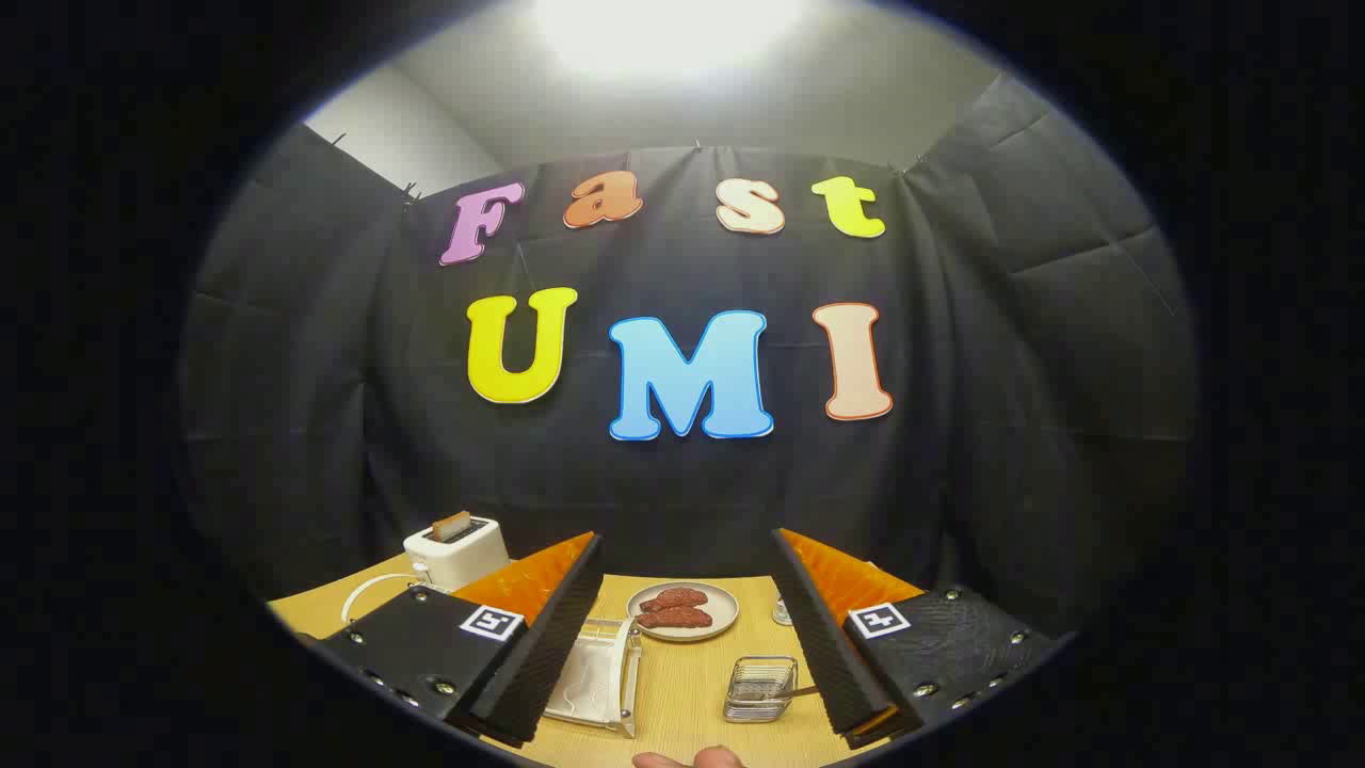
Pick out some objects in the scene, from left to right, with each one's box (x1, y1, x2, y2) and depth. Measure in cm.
1. white toaster: [404, 512, 510, 592]; 45.1 cm
2. bread slice: [432, 511, 471, 542]; 47.5 cm
3. purple letter F: [439, 182, 525, 266]; 77.7 cm
4. yellow letter U: [467, 287, 577, 404]; 74.1 cm
5. orange letter A: [563, 171, 643, 228]; 78.0 cm
6. blue letter M: [609, 310, 773, 441]; 72.9 cm
7. white round plate: [626, 581, 739, 642]; 52.5 cm
8. reddish brown meat: [637, 606, 712, 628]; 48.6 cm
9. reddish brown meat: [640, 587, 708, 613]; 55.2 cm

